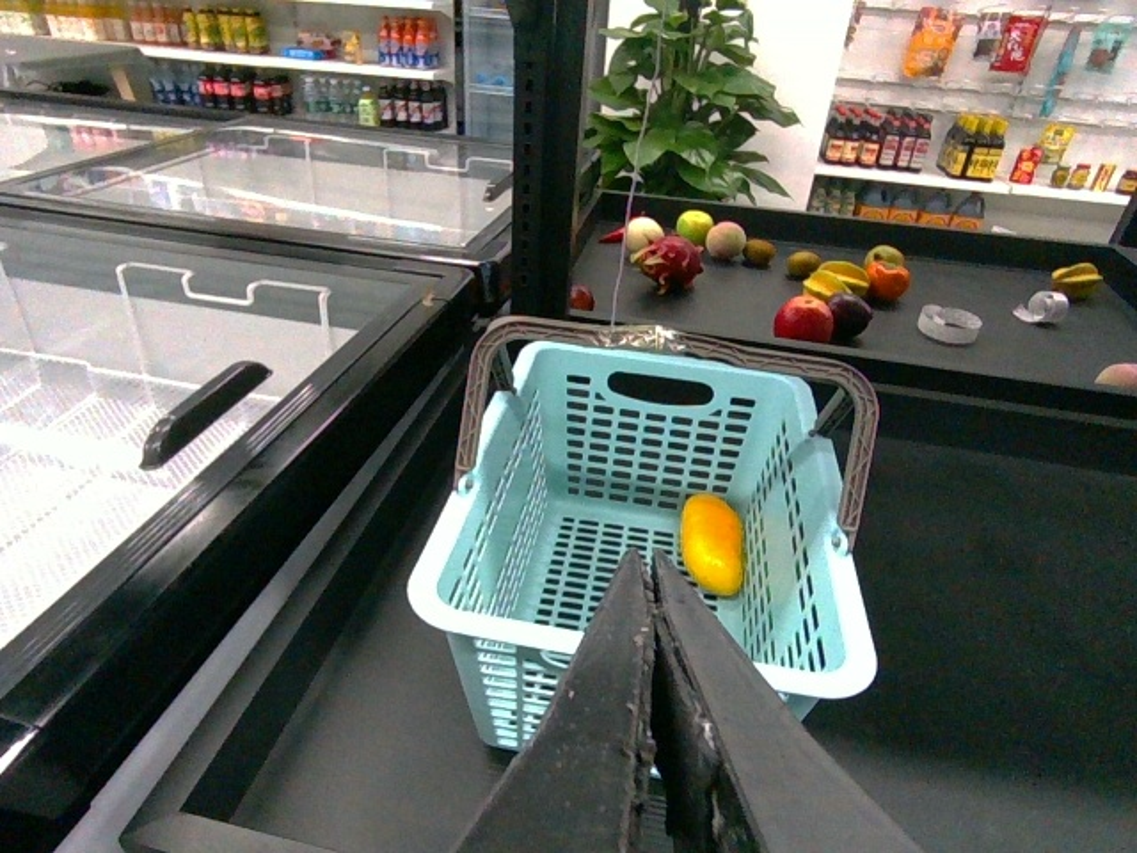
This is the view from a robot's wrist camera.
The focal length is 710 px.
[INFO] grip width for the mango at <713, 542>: 6.3 cm
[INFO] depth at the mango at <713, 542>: 69.9 cm
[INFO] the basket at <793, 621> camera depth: 52.0 cm
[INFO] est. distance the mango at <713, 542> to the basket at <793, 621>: 18.3 cm
